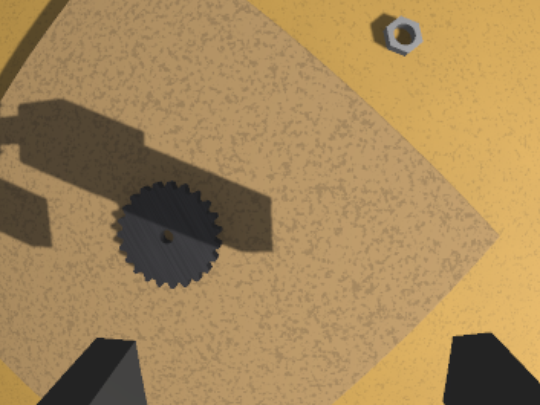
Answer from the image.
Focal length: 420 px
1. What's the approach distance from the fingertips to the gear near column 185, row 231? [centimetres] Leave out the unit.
7.7
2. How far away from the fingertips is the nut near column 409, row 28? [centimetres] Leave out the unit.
19.5
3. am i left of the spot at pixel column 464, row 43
yes
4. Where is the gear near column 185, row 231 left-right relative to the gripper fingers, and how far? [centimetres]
4.9 left
